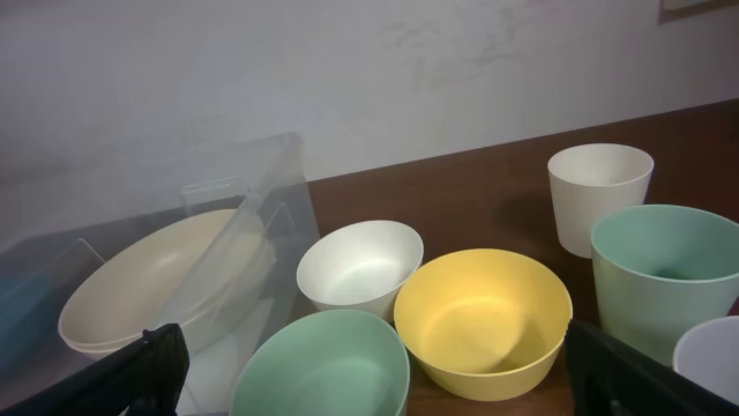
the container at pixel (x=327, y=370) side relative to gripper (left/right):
Left
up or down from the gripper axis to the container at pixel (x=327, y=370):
Down
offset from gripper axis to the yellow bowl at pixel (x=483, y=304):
Right 9.8cm; down 13.6cm
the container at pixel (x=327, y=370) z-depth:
29.6cm
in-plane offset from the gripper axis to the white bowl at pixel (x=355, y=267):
Left 1.4cm; down 15.5cm
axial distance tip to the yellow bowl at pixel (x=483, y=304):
18.3cm
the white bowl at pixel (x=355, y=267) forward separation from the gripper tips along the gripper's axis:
26.6cm
